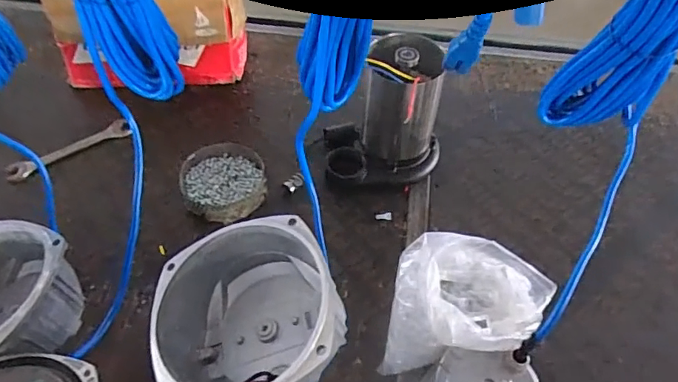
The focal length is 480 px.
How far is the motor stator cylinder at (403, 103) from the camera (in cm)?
76.5
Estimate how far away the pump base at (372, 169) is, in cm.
85.4
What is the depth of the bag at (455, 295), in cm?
58.4
